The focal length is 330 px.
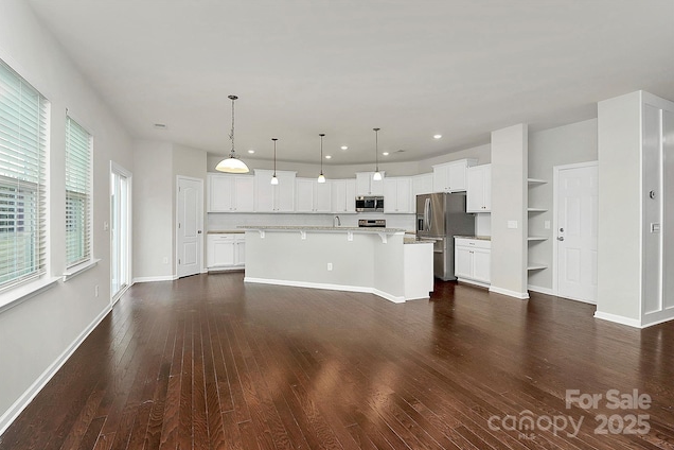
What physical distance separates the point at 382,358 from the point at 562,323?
2.52 metres

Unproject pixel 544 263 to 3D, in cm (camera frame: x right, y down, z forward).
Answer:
(351, 66, 566)

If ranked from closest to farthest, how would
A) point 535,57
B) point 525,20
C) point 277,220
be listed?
point 525,20, point 535,57, point 277,220

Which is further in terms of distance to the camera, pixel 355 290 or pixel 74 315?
pixel 355 290

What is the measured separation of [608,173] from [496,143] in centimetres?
180

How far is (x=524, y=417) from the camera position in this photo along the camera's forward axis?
82.6 inches

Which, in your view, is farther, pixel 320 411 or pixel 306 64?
pixel 306 64

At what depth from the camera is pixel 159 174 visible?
643 centimetres

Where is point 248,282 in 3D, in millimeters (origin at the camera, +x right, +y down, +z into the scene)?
(-1679, 1096, 6293)

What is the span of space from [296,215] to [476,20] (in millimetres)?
6727

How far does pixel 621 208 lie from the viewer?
4.03m

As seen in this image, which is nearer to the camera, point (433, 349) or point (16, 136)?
point (16, 136)

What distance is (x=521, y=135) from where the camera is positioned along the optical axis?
5193mm

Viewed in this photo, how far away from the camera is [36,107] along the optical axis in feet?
8.30

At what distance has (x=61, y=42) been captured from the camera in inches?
112

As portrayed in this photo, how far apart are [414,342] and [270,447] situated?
76.1 inches

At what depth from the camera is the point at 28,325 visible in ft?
7.58

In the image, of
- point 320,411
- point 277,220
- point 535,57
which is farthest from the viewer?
point 277,220

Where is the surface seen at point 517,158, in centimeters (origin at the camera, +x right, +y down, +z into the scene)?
(285, -104, 527)

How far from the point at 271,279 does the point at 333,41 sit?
4402mm

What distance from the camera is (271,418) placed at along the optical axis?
2053 mm

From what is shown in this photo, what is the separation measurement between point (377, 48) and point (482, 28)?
851 mm

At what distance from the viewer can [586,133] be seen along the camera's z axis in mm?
5008
